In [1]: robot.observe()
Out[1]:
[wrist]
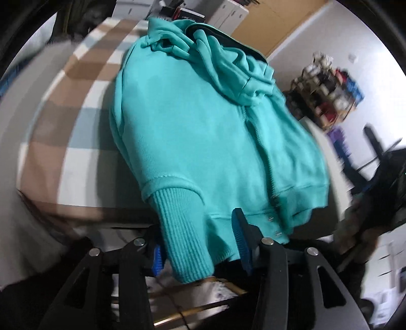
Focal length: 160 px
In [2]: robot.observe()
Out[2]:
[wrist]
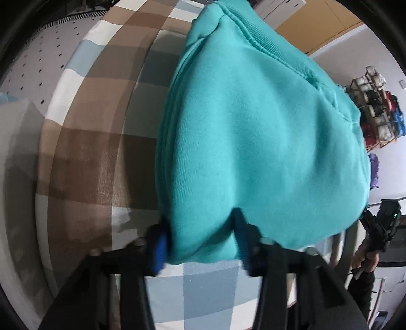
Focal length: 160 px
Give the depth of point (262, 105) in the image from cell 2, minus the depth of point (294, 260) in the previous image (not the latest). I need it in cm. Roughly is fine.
6 cm
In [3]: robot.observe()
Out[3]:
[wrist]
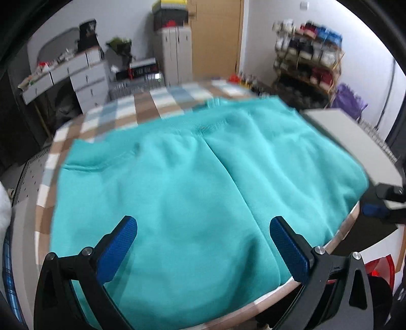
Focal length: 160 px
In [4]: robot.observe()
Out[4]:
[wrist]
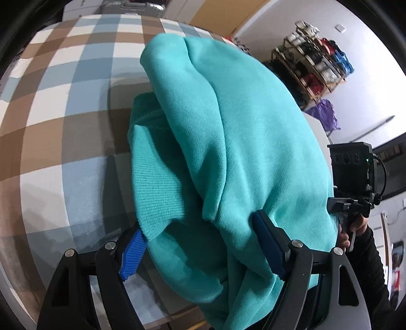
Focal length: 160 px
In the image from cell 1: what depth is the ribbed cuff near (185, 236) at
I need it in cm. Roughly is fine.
8 cm
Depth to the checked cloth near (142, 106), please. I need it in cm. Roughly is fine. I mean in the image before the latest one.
38 cm
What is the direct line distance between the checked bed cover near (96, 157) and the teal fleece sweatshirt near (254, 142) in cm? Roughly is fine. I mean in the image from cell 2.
13 cm
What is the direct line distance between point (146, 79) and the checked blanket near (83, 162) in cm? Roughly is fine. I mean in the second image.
10 cm
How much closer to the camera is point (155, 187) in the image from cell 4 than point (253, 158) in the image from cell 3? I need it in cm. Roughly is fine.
8 cm
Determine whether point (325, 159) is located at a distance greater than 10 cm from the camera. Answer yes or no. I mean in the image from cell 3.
yes
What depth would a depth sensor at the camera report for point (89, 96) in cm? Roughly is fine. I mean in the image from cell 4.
12 cm
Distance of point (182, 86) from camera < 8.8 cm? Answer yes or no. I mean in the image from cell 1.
no
